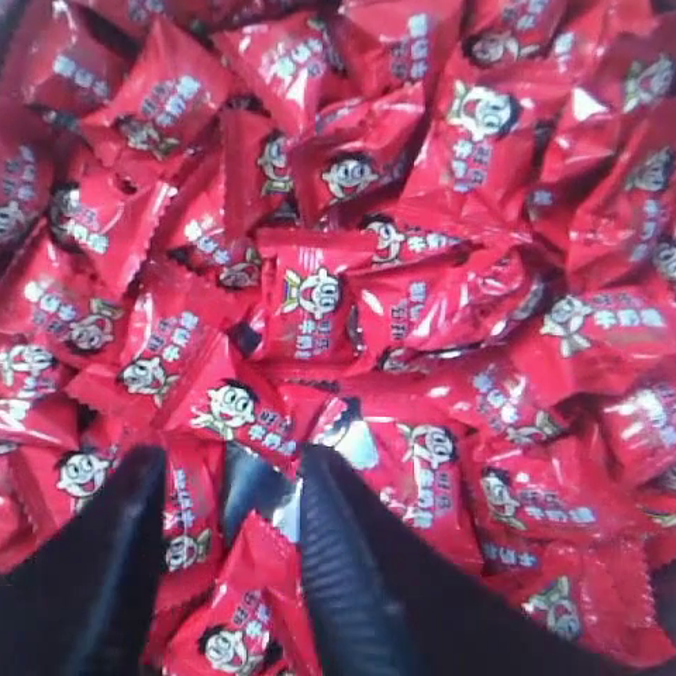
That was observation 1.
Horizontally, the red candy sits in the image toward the left.
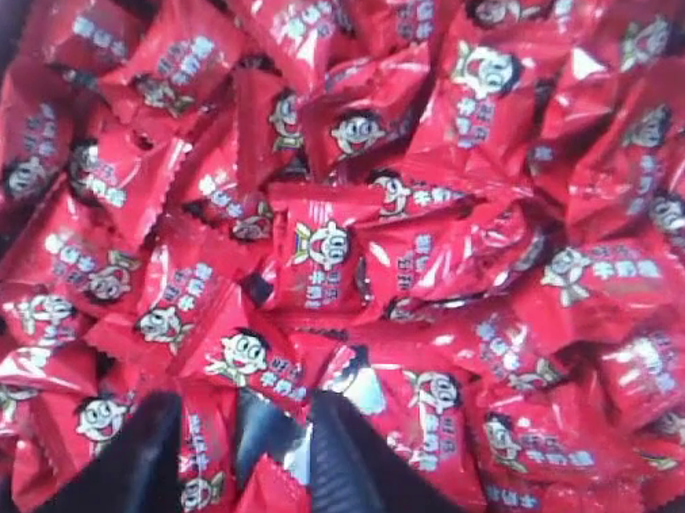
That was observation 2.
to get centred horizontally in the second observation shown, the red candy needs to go right.
